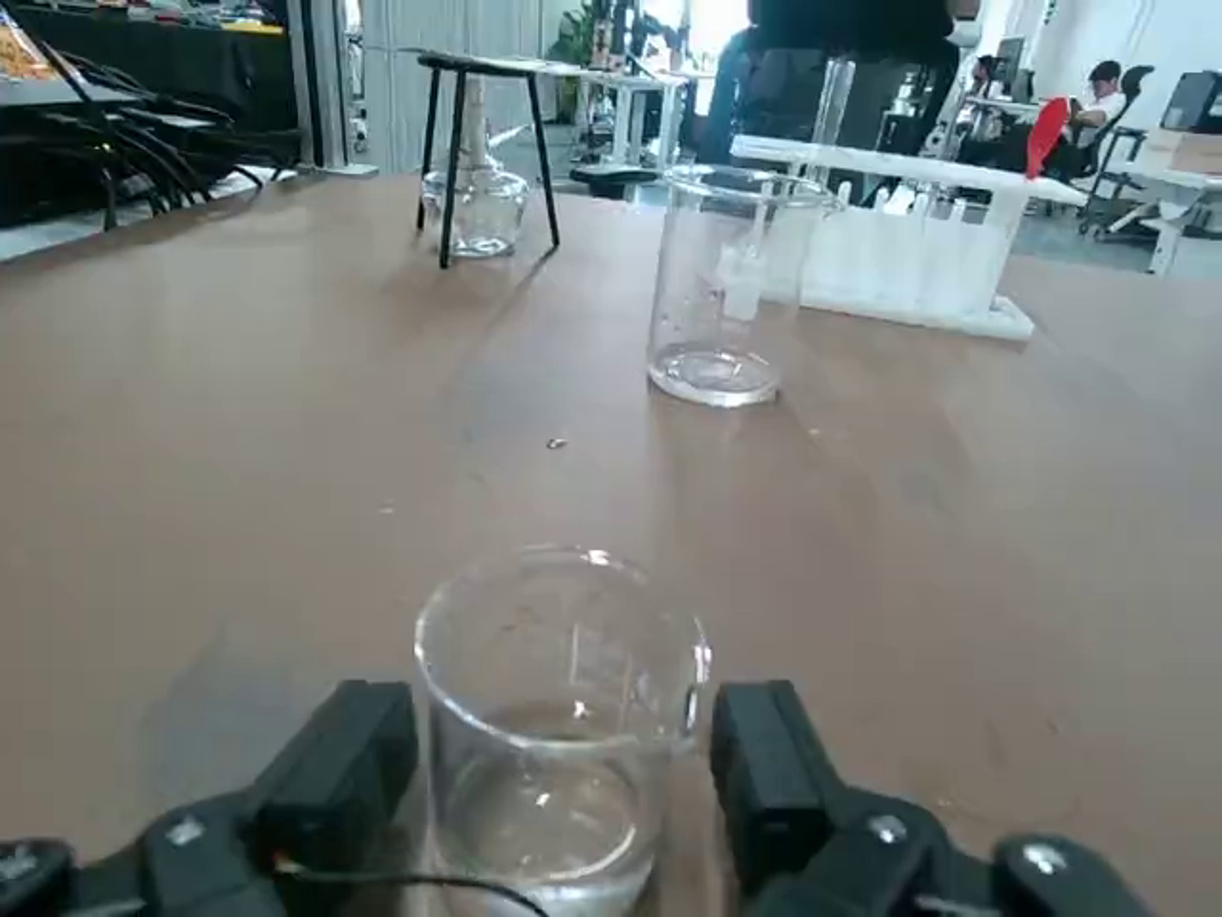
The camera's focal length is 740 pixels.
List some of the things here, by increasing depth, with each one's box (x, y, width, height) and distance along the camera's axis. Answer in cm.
red plastic spoon: [1025, 97, 44, 83]; 48.3 cm
white test tube rack: [733, 136, 353, 204]; 51.0 cm
clear glass flask: [422, 76, 107, 182]; 52.1 cm
black office chair: [697, 0, 262, 162]; 142.4 cm
white desk: [1109, 160, 113, 117]; 206.7 cm
cardboard box: [1138, 128, 84, 48]; 212.3 cm
black office chair: [1079, 65, 76, 170]; 444.1 cm
black computer monitor: [995, 38, 28, 56]; 501.2 cm
black computer monitor: [1010, 69, 25, 34]; 505.8 cm

